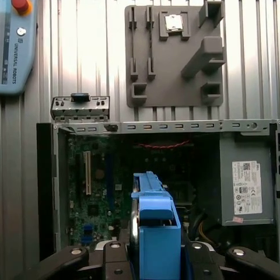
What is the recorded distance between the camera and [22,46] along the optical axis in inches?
17.53

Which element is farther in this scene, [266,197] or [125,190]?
[125,190]

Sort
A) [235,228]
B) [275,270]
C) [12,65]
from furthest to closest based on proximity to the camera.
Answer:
[235,228] → [12,65] → [275,270]

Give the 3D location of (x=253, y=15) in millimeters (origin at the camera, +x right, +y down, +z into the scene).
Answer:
(256, -280, 523)

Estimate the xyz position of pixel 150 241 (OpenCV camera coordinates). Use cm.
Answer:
(0.5, 4.9, 11.1)

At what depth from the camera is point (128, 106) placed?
492 millimetres

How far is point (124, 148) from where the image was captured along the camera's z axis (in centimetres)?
46.8

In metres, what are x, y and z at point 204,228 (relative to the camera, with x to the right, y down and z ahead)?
(0.135, 0.184, 0.482)

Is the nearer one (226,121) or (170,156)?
(226,121)

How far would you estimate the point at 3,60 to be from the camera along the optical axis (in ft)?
1.46

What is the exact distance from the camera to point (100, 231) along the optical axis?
0.46m

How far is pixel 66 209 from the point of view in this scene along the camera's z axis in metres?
0.41

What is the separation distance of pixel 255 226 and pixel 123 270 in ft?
1.09

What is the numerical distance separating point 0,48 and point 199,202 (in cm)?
48.9

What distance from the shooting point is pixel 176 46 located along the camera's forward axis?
49.7 cm

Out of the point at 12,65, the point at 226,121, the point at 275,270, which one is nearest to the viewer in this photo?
the point at 275,270

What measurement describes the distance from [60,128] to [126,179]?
0.20 meters

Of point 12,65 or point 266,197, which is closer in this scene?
point 266,197

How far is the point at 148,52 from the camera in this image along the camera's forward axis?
49.1cm

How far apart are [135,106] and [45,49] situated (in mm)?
226

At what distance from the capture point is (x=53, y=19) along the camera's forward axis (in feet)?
1.60

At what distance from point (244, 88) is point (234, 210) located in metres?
0.29

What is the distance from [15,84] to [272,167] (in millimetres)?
474
